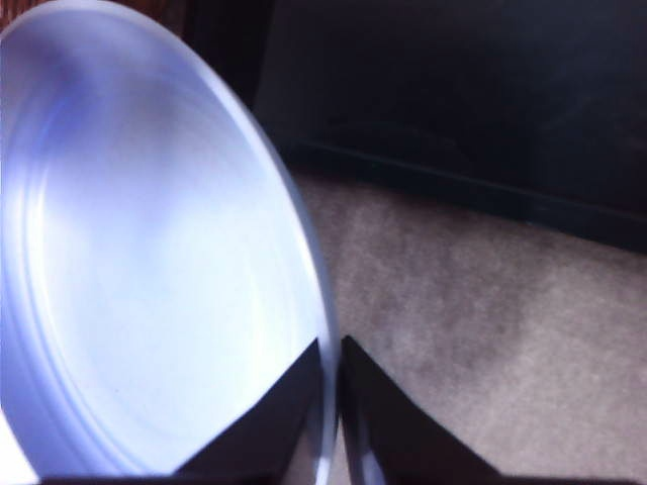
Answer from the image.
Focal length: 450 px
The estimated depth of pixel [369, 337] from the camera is 19 centimetres.
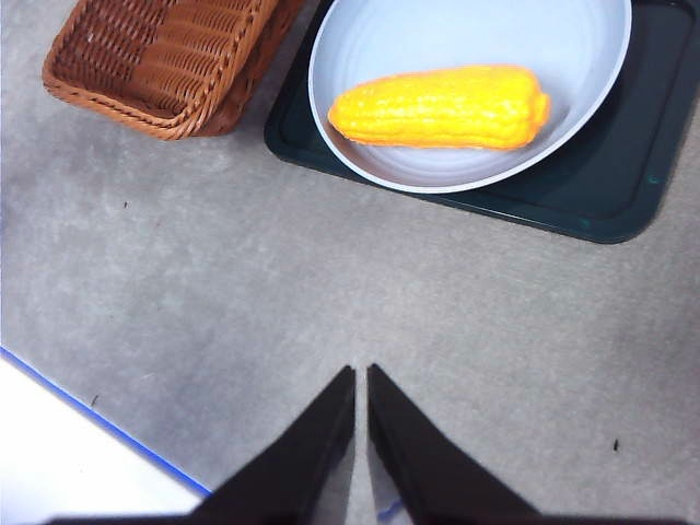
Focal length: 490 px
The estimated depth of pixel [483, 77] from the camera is 27 centimetres.
